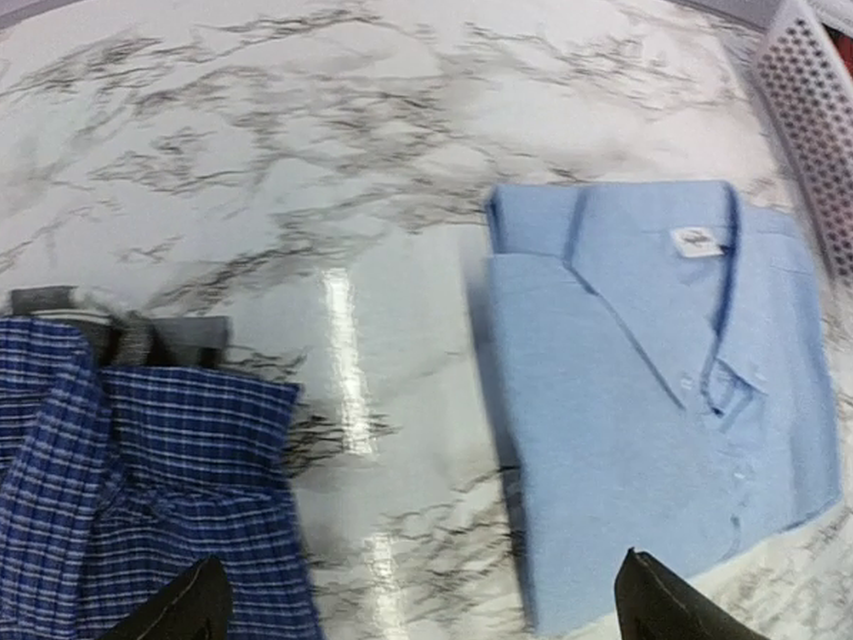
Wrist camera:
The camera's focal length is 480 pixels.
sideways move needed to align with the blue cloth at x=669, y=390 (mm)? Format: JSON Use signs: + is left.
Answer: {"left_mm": -128}
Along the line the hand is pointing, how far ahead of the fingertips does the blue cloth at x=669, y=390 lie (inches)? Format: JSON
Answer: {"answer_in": 5.2}
